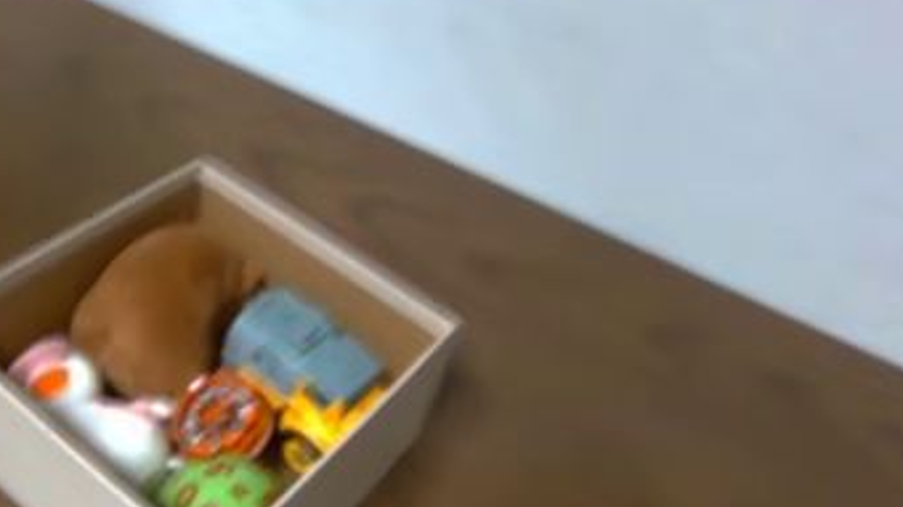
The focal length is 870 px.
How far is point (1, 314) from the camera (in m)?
0.433
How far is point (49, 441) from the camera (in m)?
0.369
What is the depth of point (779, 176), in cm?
60.6
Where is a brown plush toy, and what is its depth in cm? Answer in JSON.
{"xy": [163, 301], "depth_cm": 45.9}
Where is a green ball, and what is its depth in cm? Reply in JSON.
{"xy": [221, 492], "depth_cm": 39.5}
